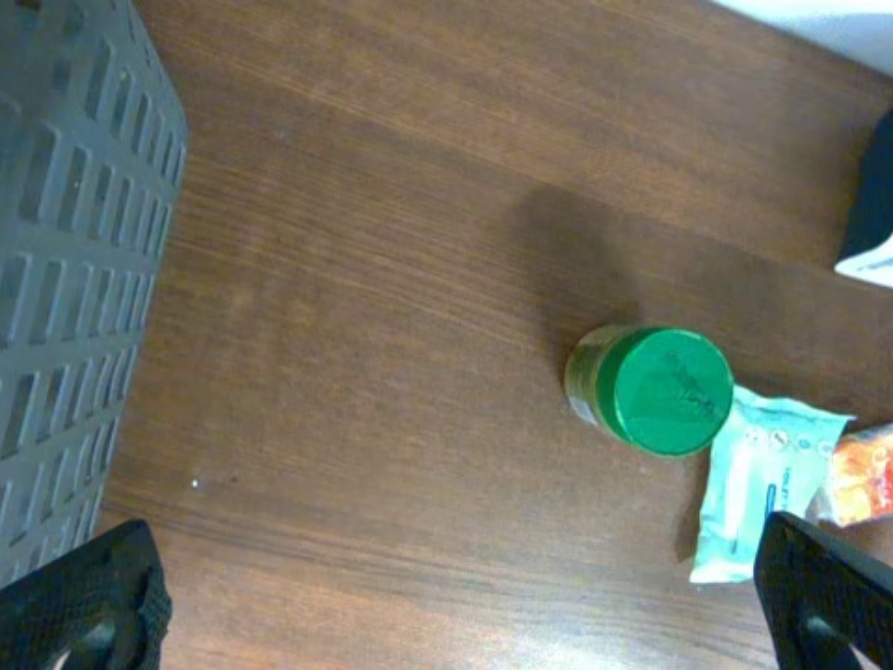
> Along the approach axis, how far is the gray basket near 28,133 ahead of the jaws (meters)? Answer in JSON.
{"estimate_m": 0.098}
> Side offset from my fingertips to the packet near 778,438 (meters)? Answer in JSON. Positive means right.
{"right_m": 0.199}
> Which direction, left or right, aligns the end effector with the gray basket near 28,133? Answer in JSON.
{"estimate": "left"}
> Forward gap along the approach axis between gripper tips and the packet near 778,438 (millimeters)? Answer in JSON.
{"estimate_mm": 242}
